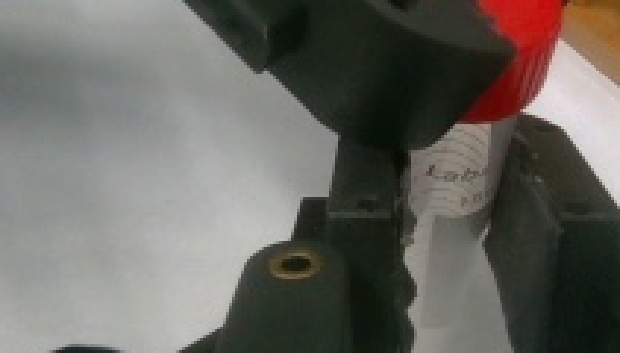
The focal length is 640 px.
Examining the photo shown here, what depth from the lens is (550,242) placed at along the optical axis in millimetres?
72

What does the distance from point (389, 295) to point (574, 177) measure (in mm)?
28

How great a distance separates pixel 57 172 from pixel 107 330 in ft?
0.240

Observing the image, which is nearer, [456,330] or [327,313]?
[327,313]

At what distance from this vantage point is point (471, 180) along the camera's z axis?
8.4 cm

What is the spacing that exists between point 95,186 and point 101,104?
4.3 centimetres

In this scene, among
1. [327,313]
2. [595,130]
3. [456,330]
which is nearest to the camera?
[327,313]

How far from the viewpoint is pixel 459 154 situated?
8.0 cm

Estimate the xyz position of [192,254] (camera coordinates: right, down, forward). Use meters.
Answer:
(-0.040, 0.027, 0.234)

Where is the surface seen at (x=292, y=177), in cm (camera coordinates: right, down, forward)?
(-0.6, 0.0, 25.0)

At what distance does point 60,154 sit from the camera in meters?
0.266

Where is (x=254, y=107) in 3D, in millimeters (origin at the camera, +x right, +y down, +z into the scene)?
(-22, -29, 272)

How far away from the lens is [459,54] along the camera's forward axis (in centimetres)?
6.7

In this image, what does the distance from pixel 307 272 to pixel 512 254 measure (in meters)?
0.031

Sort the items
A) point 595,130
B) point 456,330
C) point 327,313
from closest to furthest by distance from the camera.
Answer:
point 327,313 < point 456,330 < point 595,130

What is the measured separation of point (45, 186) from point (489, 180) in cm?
21.3

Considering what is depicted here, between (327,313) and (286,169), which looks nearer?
(327,313)

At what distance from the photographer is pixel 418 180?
8.6 cm

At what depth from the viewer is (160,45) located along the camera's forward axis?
299 millimetres

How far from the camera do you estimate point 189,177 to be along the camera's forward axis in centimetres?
25.4

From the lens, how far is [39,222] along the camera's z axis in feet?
0.815

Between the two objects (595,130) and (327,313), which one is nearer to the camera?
(327,313)
